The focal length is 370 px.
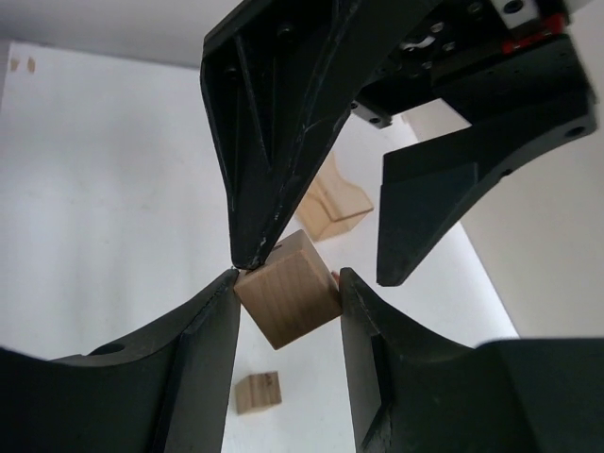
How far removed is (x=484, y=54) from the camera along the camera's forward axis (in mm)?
143

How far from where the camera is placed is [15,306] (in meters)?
0.359

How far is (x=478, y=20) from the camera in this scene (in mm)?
136

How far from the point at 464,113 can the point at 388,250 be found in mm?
78

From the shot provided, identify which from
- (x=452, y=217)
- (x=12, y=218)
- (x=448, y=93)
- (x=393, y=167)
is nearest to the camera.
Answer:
(x=448, y=93)

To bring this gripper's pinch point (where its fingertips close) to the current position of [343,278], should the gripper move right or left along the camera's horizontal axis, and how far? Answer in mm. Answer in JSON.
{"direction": "right", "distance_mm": 19}

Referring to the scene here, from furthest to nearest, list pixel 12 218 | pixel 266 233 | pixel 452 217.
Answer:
pixel 12 218
pixel 452 217
pixel 266 233

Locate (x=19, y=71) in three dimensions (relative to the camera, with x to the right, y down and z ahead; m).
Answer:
(-0.386, -0.215, 0.501)

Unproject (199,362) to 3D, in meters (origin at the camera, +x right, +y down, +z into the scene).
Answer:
(-0.025, 0.032, 0.088)

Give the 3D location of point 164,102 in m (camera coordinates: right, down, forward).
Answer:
(-0.213, -0.194, 0.568)

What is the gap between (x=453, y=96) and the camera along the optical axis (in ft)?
0.529

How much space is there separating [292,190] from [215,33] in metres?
0.066

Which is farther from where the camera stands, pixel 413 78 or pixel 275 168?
pixel 413 78

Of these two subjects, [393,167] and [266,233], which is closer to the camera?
[266,233]

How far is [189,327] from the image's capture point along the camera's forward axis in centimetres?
8.8

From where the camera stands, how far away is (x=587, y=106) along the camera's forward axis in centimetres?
14.8

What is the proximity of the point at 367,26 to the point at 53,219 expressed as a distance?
0.438 meters

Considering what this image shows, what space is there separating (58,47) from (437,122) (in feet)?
2.168

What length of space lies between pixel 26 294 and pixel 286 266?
36.3 cm

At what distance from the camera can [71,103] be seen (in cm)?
50.5

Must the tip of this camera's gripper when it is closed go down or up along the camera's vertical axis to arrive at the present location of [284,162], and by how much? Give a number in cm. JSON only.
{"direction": "up", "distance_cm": 4.1}

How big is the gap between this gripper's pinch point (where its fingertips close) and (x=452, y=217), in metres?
0.089

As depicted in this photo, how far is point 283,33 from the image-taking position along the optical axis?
0.121 metres

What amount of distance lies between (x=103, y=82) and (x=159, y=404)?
1.981 ft

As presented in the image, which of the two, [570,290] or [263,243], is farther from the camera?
[570,290]

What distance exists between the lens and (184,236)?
46.5 centimetres

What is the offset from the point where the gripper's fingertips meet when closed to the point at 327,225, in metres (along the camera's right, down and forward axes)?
(0.037, -0.025, 0.347)
